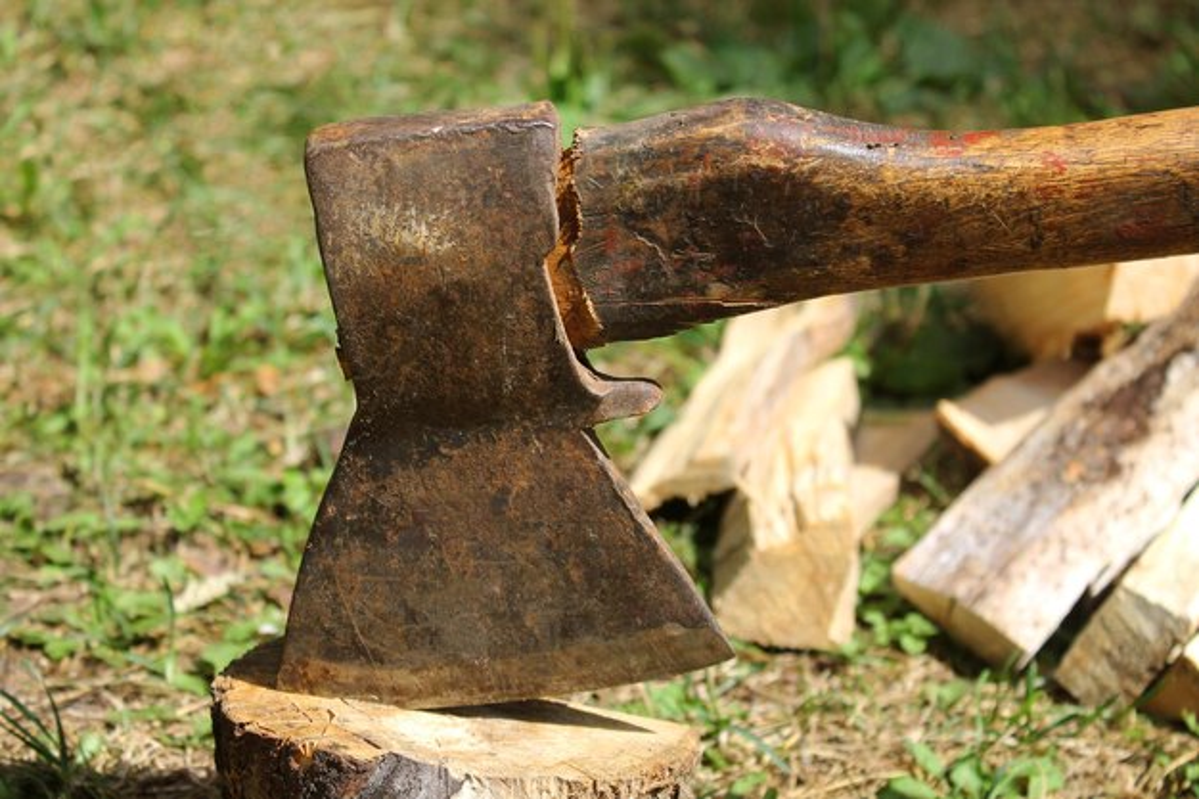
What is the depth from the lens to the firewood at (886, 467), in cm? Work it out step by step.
Edge pixels: (932, 412), (855, 528)
Physical size across the view ≈ 36.0 cm
Size in the image = √((932 − 855)² + (528 − 412)²) = 139 px
Focal length ≈ 1570 px
Distance from the camera = focal length × physical size ÷ size in the image = 1570 × 36.0 ÷ 139 = 406.6 cm
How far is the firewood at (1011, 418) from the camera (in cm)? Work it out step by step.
Edge pixels: (981, 461), (1081, 362)
Physical size across the view ≈ 34.8 cm
Size in the image = √((1081 − 981)² + (461 − 362)²) = 141 px
Distance from the camera = focal length × physical size ÷ size in the image = 1570 × 34.8 ÷ 141 = 387.5 cm
